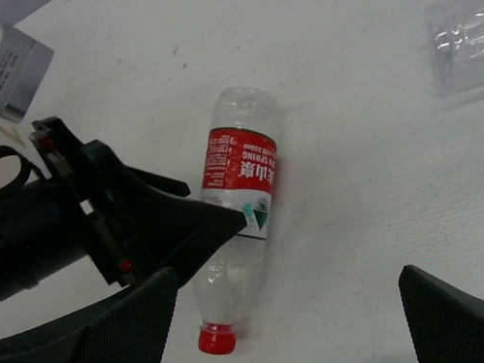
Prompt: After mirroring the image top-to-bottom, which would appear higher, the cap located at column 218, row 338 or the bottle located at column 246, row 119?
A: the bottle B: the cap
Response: B: the cap

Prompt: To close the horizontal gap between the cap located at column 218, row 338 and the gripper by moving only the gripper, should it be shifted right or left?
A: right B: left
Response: B: left

